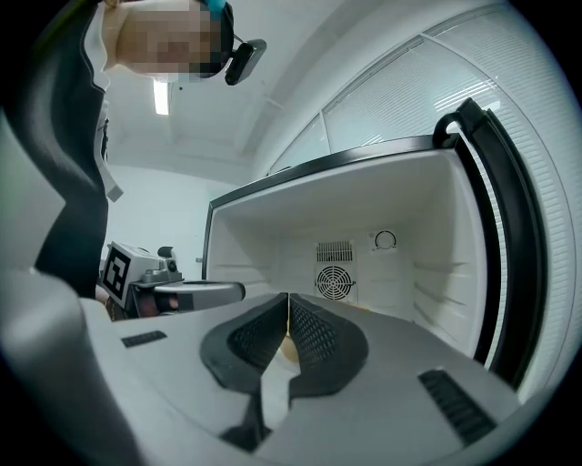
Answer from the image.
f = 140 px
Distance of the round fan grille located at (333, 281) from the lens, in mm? Roughly 306 millimetres.
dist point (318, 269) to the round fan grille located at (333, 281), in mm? My estimate is 48 millimetres.
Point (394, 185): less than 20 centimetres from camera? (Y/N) Y
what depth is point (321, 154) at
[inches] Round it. Looks like 40 inches.
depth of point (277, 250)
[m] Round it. It's roughly 0.41 metres from the lens.
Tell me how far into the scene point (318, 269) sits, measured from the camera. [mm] Maybe 338 millimetres.
